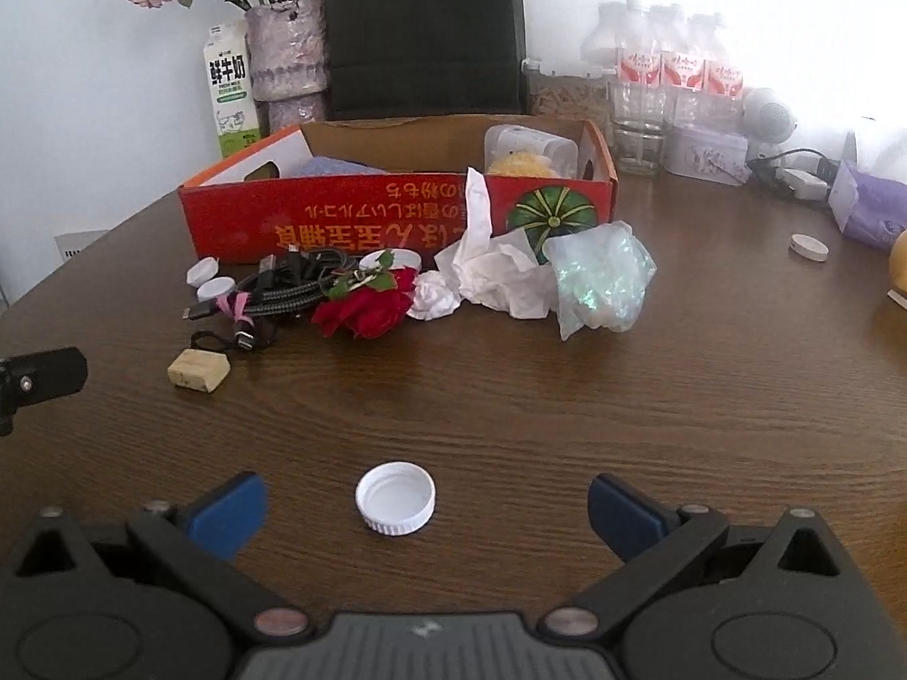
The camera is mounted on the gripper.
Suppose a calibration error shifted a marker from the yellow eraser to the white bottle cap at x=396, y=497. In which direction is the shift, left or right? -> right
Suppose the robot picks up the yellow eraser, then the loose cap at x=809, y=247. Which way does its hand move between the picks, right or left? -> right
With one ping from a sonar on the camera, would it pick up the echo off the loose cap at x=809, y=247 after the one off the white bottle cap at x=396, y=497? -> yes
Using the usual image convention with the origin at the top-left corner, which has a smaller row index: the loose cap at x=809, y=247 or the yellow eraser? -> the loose cap
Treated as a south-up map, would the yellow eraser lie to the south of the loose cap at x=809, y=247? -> no
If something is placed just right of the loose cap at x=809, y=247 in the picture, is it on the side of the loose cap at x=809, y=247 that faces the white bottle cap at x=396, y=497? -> no
